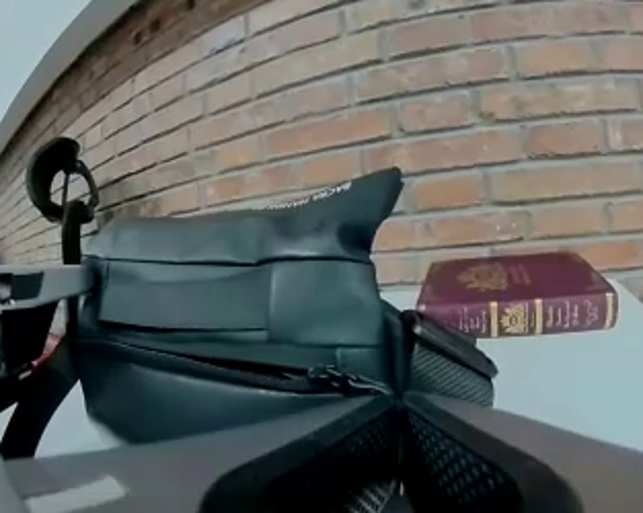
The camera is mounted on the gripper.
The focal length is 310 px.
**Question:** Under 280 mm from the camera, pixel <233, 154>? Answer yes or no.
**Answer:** no

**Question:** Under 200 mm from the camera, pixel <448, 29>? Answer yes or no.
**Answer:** no

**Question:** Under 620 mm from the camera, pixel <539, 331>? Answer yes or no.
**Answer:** yes

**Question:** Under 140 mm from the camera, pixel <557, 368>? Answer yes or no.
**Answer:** no

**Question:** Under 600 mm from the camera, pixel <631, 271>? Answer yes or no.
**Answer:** yes

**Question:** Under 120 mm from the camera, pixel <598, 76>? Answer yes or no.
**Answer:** no

